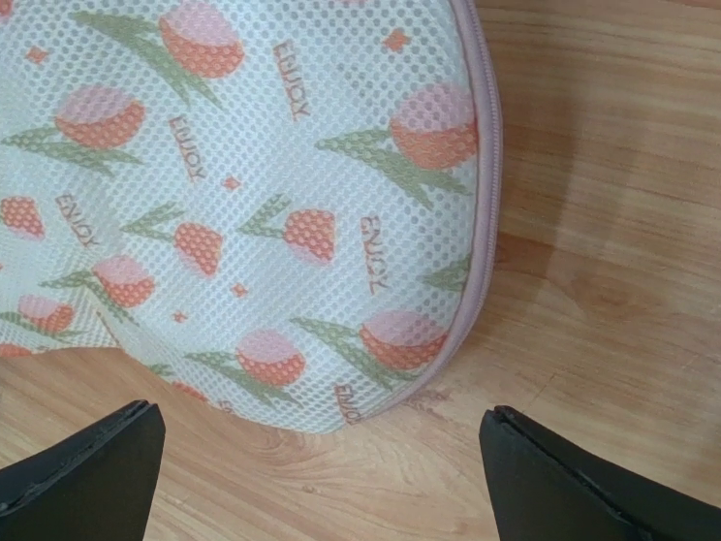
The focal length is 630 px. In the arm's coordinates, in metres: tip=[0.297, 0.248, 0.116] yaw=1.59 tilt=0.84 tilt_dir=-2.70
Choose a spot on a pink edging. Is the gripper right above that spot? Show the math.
Pink edging: at (481, 71)
Going straight down, the gripper lands at: (404, 374)
Offset right in the image ≈ 0.029 m
Offset up in the image ≈ 0.086 m
Image right, in the arm's axes = (cos(yaw), sin(yaw)) = (cos(1.59), sin(1.59)) = (-0.019, 1.000)
Image up, in the arm's axes = (-sin(yaw), cos(yaw)) = (-1.000, -0.019)
Move = offset right * image right + offset up * image up = 0.029 * (-0.019, 1.000) + 0.086 * (-1.000, -0.019) = (-0.087, 0.027) m
New position = tip + move = (0.297, 0.248) + (-0.087, 0.027) = (0.210, 0.275) m
Distance to move = sqrt((-0.087)^2 + 0.027^2) = 0.091 m
Lined up (within 0.02 m)? 0.091 >= 0.02, so no
